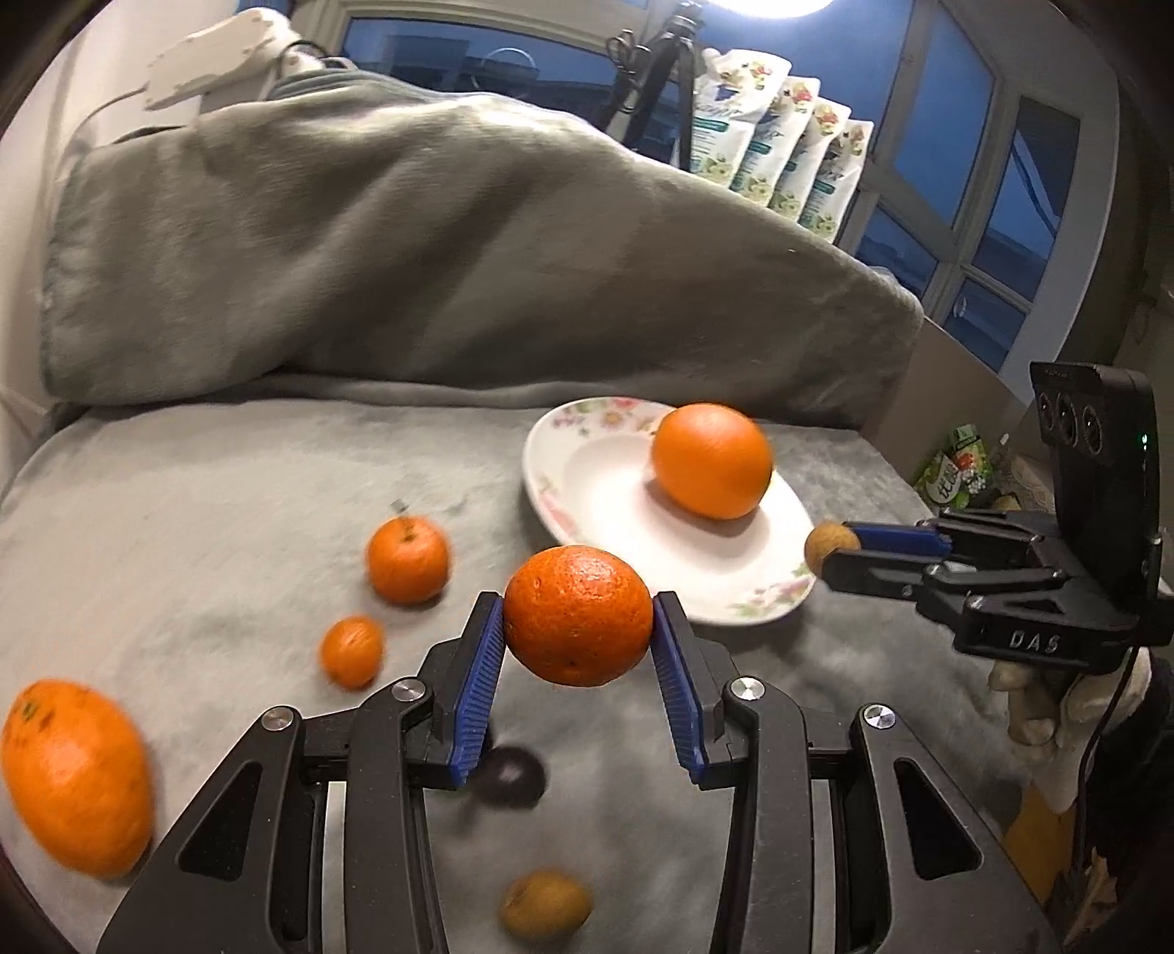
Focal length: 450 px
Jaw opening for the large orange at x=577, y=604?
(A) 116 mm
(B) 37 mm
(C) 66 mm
(B)
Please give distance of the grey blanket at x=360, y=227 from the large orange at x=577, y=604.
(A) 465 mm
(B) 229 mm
(B)
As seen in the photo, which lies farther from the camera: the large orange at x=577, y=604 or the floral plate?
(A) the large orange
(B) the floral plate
(B)
